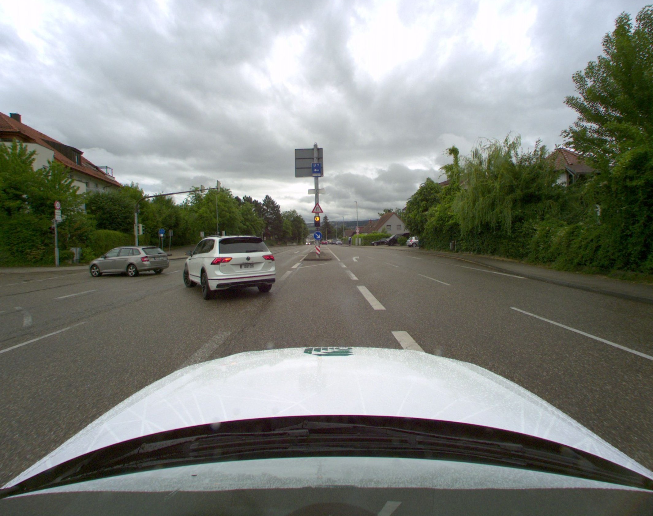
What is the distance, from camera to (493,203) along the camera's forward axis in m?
18.3

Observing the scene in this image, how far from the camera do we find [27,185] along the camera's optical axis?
20599 millimetres

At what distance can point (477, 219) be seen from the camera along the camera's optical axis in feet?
58.7

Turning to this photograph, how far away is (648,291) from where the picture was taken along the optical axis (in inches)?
294

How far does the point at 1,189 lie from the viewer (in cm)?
2048

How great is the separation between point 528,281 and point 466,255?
1245 centimetres

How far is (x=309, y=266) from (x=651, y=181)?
42.1 feet

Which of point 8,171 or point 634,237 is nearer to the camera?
point 634,237

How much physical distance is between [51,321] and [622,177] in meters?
15.0

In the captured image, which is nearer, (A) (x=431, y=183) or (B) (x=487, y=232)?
(B) (x=487, y=232)

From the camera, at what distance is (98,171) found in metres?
40.3

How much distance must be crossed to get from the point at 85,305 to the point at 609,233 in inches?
615

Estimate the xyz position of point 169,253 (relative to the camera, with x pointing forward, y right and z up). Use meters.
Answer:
(14.83, -7.85, 0.25)

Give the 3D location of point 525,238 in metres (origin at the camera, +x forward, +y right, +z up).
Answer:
(15.80, 10.56, 1.08)

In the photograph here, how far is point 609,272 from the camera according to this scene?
986 cm

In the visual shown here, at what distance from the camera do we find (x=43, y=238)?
794 inches

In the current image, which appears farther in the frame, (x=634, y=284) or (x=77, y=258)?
(x=77, y=258)

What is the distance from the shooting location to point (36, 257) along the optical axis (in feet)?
64.2

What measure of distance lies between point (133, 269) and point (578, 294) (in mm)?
16942

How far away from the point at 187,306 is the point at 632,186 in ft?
41.9

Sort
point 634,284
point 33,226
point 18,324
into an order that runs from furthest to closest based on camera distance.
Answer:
point 33,226 > point 634,284 > point 18,324

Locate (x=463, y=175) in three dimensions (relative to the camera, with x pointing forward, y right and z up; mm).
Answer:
(19339, 9095, 5447)

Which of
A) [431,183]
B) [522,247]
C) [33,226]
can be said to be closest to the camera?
[522,247]
